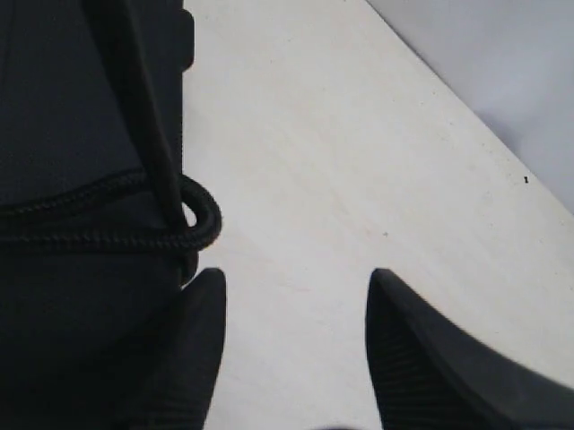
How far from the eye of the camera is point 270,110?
276 millimetres

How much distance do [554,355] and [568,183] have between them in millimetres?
152

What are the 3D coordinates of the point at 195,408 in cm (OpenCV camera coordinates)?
(-1.8, 4.2, 8.8)

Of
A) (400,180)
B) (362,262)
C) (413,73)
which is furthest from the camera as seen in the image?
(413,73)

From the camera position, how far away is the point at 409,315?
9.0 centimetres

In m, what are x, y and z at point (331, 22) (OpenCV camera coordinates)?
(0.033, -0.129, 0.328)

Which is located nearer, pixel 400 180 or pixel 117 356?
pixel 117 356

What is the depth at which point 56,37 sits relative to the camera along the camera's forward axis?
159 millimetres

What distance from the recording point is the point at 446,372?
69 mm

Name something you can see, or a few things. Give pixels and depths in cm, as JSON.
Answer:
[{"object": "case", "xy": [64, 107], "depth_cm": 15.3}]

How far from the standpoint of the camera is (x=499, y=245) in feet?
1.121

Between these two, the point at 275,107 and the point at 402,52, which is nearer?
the point at 275,107

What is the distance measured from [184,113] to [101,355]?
19.1 centimetres

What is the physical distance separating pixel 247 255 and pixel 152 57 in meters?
0.112

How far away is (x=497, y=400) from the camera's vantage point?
59 mm

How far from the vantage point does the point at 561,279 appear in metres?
0.366

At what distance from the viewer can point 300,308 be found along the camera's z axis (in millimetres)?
244

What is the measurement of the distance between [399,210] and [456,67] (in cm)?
14.6
